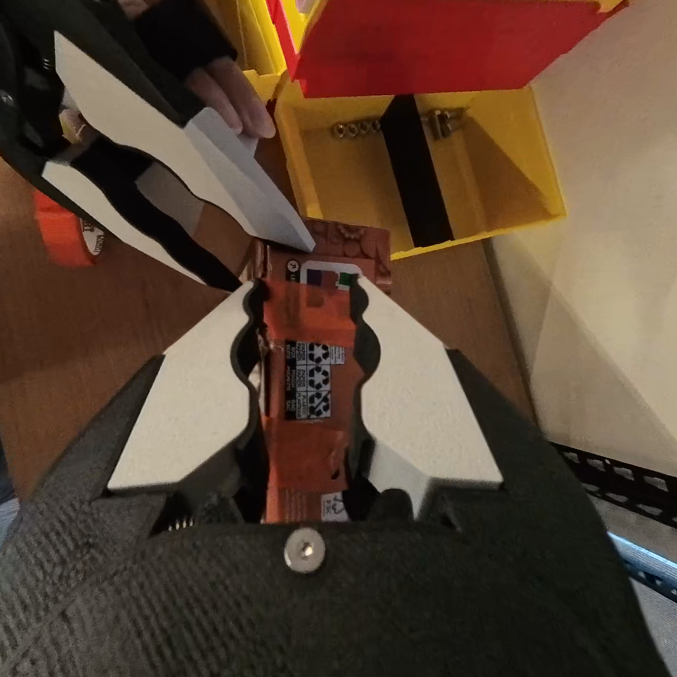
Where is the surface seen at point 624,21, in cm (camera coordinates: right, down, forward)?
(25.9, -29.3, 31.5)

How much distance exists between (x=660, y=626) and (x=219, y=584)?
25.78 inches

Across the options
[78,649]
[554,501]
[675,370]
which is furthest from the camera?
[675,370]

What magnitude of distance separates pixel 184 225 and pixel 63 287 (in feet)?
0.836

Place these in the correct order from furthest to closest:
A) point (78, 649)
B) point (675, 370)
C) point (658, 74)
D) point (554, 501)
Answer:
point (675, 370), point (658, 74), point (554, 501), point (78, 649)

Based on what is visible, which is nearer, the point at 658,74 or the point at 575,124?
the point at 658,74

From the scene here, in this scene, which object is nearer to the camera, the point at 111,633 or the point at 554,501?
the point at 111,633

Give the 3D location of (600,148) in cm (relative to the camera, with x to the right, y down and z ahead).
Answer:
(27.0, -20.2, 36.8)

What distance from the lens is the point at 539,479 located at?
6.9 centimetres

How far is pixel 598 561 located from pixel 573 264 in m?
0.461

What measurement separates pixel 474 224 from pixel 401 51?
27.4 cm

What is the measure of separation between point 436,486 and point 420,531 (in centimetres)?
1.2

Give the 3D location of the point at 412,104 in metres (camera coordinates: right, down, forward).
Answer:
(0.083, -0.271, 0.382)

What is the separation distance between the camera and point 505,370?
0.519 m

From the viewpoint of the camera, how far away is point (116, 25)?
82 millimetres

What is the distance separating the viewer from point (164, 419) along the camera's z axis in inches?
2.90

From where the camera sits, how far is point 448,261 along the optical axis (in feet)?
1.602

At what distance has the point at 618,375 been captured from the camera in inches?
16.90

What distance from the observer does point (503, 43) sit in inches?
11.93

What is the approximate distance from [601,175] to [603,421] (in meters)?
0.286

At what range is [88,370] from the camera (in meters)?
0.332

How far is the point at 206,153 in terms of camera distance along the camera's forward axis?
4.18 inches
